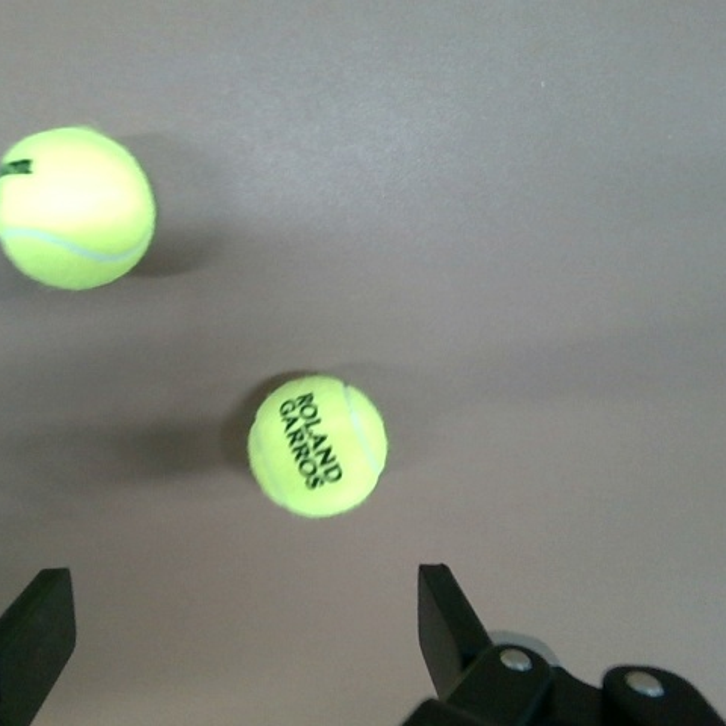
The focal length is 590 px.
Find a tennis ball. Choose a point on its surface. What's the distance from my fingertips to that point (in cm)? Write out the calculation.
Where the fingertips would meet: at (246, 578), depth ≈ 16.4 cm
Tennis ball: at (71, 210), depth ≈ 23.0 cm
Forward = object depth - fingertip depth = 23.0 - 16.4 = 6.6 cm
Right of the fingertips ≈ -7.3 cm
Down from the fingertips ≈ -12.1 cm
Straight-line distance = √(forward² + right² + down²) = √(6.6² + (-7.3)² + (-12.1)²) = 15.6 cm
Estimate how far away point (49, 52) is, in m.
0.264
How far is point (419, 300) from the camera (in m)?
0.308
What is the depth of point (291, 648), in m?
0.360
